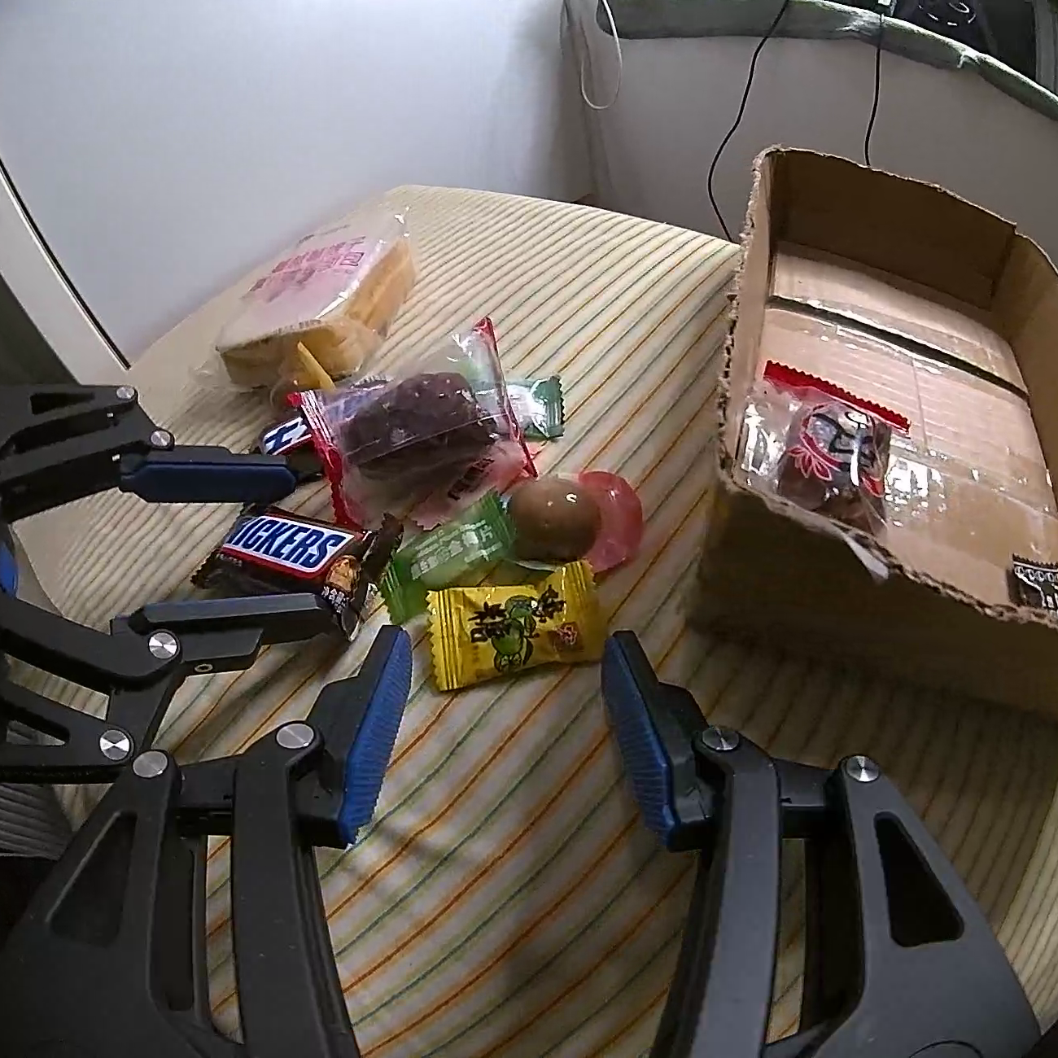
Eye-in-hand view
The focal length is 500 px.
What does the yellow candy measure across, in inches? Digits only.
0.9
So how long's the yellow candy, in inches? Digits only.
1.8
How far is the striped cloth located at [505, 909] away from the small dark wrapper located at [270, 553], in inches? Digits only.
4.7
